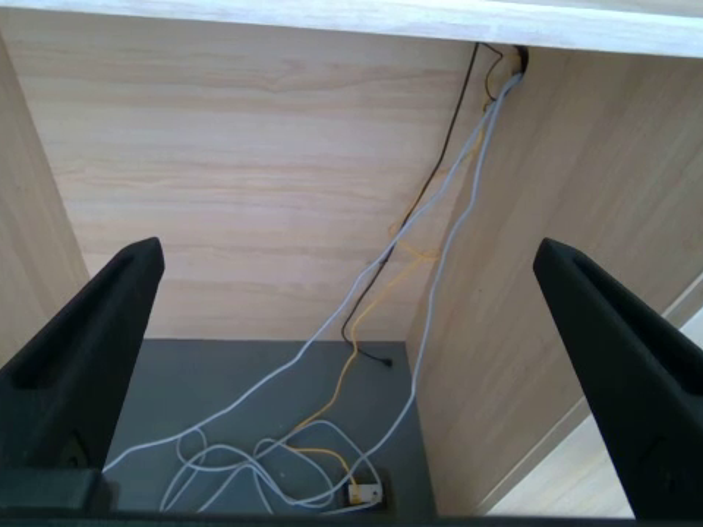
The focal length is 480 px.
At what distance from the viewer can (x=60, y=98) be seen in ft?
2.501

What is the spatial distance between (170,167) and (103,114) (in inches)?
5.26

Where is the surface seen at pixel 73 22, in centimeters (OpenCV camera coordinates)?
(-39.8, -34.5, 70.2)

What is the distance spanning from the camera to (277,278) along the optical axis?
1.083 meters

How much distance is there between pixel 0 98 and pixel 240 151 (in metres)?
0.355

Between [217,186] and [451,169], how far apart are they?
0.421 meters

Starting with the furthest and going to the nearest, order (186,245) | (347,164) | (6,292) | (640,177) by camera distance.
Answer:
1. (186,245)
2. (347,164)
3. (6,292)
4. (640,177)

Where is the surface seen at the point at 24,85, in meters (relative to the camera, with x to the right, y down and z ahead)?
(-0.500, -0.272, 0.742)

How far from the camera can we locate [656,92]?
514 mm

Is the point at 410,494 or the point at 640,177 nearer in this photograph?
the point at 640,177

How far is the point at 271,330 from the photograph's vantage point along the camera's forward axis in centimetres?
120.7

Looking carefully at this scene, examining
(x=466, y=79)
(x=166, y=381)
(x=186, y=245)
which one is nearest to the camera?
(x=466, y=79)

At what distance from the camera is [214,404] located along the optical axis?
1.100 meters

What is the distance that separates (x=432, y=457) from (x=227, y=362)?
0.508 metres

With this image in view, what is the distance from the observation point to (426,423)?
109.6 cm

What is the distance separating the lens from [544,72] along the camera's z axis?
70.3 cm

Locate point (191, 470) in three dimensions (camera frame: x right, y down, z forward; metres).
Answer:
(-0.333, 0.433, 1.011)

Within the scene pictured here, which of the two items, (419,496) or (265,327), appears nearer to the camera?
(419,496)

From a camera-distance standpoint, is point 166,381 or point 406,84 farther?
point 166,381

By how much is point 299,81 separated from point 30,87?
41.4cm

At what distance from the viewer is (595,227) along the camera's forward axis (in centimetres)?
58.9

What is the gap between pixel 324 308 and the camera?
1161 mm

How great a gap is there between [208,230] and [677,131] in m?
0.757
